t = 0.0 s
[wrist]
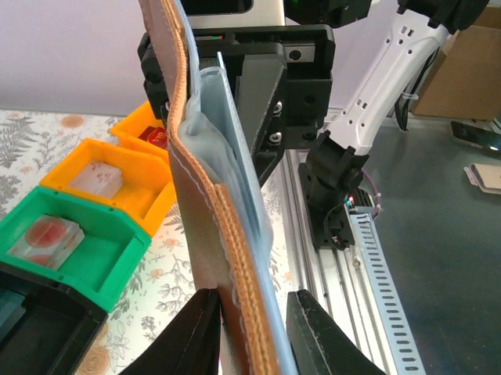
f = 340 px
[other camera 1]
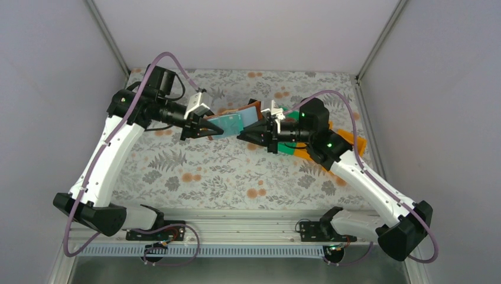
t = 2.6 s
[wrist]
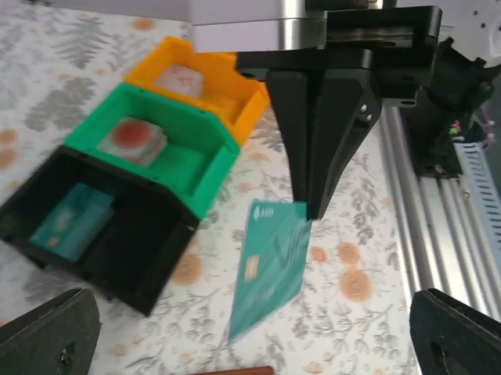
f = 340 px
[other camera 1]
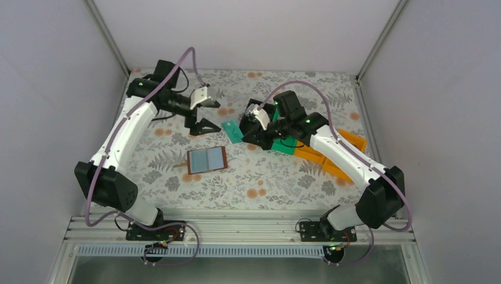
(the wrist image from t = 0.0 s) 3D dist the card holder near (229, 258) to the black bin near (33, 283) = 415mm
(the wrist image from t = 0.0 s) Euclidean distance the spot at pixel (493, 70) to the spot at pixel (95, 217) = 906mm
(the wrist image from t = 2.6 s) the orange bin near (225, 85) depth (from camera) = 530mm
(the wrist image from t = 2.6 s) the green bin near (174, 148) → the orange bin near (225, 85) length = 131mm
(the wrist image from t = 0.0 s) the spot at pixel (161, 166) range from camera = 556mm
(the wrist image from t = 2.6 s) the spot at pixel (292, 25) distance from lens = 105mm
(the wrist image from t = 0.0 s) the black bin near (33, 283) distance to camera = 397mm
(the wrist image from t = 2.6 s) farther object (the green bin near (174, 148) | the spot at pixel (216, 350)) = the green bin near (174, 148)
